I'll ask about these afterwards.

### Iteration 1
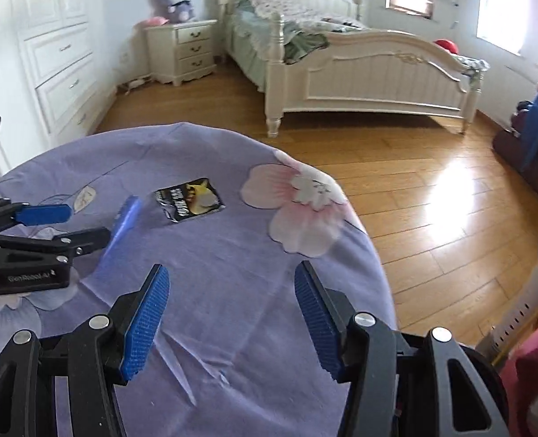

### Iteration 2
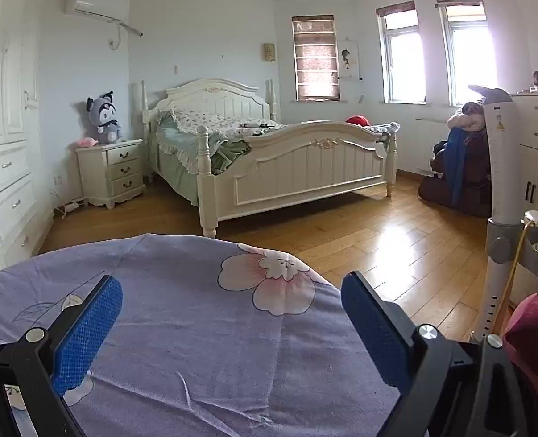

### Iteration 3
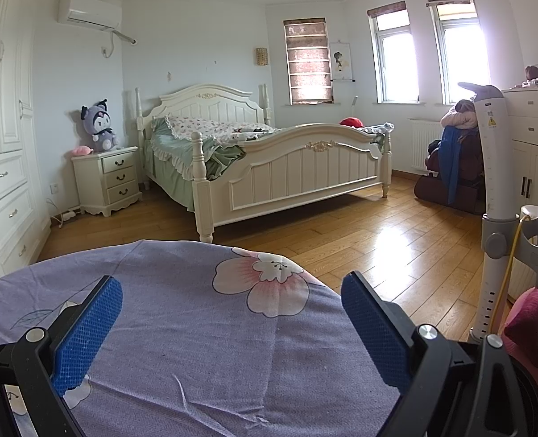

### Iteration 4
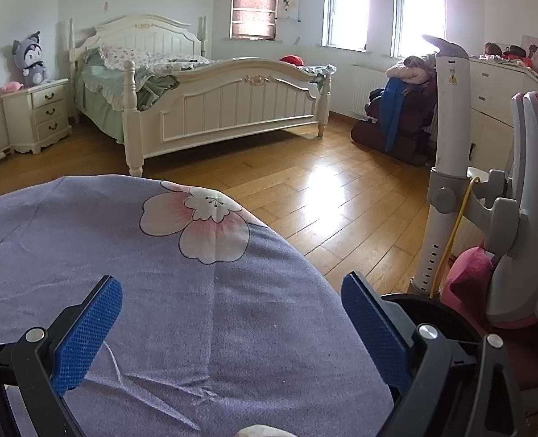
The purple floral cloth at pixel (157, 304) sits 0.194 m from the camera.
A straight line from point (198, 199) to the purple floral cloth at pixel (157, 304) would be 0.134 m long.
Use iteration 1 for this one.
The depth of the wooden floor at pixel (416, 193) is 1.230 m.
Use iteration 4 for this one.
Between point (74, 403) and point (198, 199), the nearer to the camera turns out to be point (74, 403).
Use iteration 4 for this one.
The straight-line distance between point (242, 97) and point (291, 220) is 0.942 m.
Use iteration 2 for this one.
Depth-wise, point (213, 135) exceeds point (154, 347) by 1.282 m.
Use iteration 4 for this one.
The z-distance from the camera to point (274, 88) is 1.861 m.
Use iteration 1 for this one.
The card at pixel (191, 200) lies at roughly 0.279 m from the camera.
